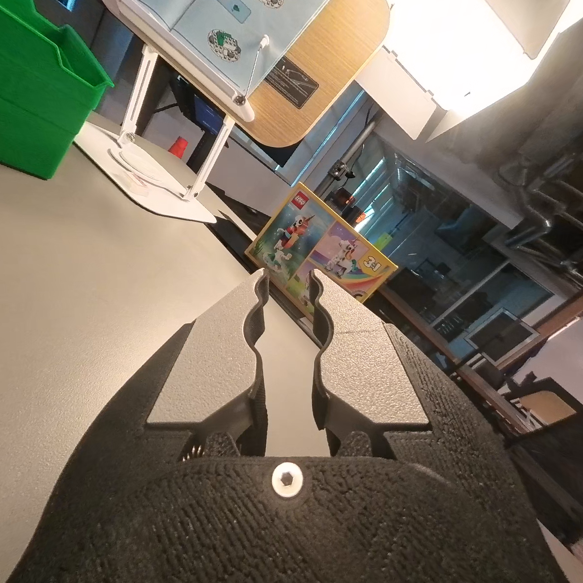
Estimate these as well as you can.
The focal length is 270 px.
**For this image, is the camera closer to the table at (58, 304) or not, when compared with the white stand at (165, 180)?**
yes

